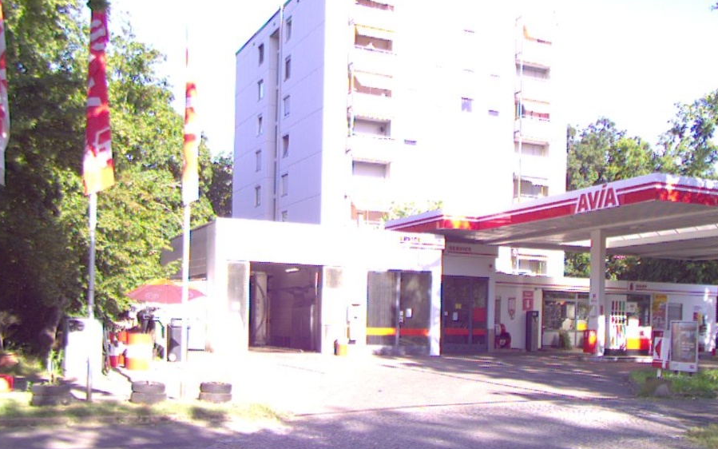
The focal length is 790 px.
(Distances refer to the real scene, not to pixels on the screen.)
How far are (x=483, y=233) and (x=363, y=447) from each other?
25.0 m

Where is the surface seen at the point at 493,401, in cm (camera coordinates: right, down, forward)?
(248, 313, 1433)

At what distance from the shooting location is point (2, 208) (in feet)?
57.7

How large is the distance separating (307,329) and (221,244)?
5.84 metres

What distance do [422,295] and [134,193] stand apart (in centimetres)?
1241

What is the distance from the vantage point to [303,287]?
1263 inches

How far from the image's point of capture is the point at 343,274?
28124 millimetres

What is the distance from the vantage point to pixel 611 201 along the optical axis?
23.7 m

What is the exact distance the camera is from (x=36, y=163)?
1564 cm

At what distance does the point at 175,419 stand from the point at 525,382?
980cm

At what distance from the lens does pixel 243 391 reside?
14.2m

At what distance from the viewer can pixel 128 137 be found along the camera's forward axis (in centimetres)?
1530

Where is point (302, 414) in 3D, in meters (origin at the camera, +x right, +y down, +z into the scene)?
(-0.92, 2.94, 12.46)

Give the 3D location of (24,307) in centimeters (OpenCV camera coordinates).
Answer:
(-921, 217, 2118)

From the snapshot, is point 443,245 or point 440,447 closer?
point 440,447

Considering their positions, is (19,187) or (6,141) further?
(19,187)

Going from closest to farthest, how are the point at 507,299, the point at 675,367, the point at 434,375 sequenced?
the point at 434,375, the point at 675,367, the point at 507,299

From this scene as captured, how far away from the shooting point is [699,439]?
1097 centimetres

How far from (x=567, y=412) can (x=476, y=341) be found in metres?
20.0

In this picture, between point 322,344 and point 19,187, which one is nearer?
point 19,187

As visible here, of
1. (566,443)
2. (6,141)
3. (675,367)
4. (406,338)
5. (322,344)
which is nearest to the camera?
(566,443)

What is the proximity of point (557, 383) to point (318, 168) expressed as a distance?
36.0 meters

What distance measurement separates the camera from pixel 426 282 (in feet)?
97.3
